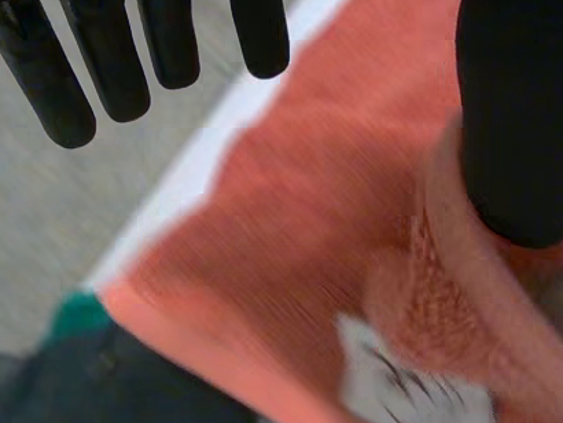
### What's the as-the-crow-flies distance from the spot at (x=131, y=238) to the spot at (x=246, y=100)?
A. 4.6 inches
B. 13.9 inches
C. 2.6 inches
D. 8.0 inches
D

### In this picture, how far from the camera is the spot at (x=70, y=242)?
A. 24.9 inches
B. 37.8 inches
A

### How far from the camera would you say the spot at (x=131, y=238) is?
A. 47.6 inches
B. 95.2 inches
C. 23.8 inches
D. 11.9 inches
C

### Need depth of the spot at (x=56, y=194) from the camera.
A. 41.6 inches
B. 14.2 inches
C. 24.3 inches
C

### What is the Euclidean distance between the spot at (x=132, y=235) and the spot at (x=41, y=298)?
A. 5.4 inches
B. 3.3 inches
A

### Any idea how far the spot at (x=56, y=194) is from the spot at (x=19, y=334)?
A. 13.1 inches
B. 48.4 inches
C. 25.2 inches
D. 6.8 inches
D

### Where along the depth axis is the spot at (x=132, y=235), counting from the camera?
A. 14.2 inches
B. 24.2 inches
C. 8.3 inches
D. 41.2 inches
B

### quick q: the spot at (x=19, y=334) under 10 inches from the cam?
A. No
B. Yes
A

